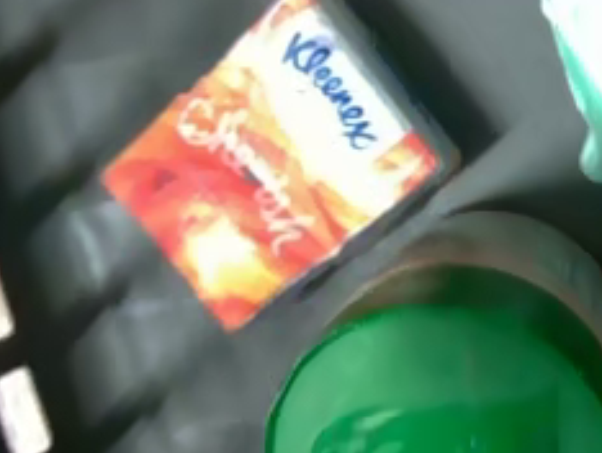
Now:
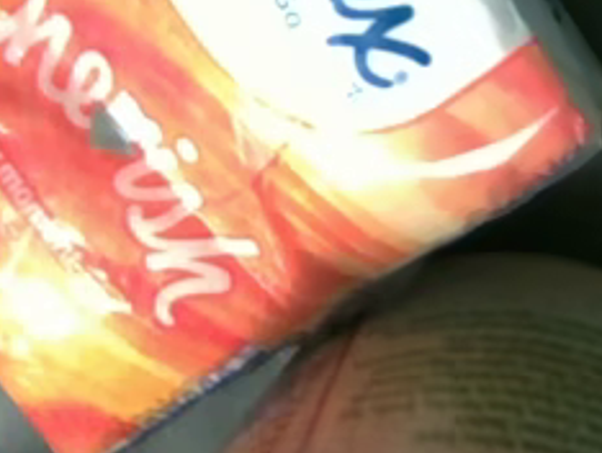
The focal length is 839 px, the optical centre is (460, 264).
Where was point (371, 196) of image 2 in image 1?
[357, 194]
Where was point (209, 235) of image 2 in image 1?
[292, 215]
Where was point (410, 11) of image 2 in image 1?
[369, 123]
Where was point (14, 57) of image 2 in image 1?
[211, 149]
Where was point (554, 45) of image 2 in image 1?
[425, 130]
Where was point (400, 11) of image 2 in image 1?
[365, 123]
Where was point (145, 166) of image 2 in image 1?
[265, 189]
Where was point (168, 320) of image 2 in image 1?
[276, 253]
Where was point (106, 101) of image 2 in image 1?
[249, 164]
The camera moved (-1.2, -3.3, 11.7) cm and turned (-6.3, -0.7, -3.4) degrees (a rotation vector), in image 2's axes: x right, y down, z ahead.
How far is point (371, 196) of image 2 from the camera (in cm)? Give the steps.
Same point in image 1: (357, 194)
Lens distortion: small
Without the rotation = (357, 194) rotated by (6.3, 0.7, 3.4) degrees = (373, 94)
Parallax in y = 94 - 196 = -102 px
Pixels from centre = 94 - 264 = -170 px
Depth = (focal length × move down - pixels from centre × move ahead) / parallax = (839 × (-3.3) - (-170) × 11.7) / (-102) = (-2768.7 - (-1989)) / (-102) = -779.7 / (-102) = 7.6 cm
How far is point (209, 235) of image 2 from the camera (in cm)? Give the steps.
Same point in image 1: (292, 215)
Lens distortion: small
Without the rotation = (292, 215) rotated by (6.3, 0.7, 3.4) degrees = (306, 112)
Parallax in y = 112 - 235 = -123 px
Pixels from centre = 112 - 264 = -152 px
Depth = (focal length × move down - pixels from centre × move ahead) / parallax = (839 × (-3.3) - (-152) × 11.7) / (-123) = (-2768.7 - (-1778.4)) / (-123) = -990.3 / (-123) = 8.1 cm
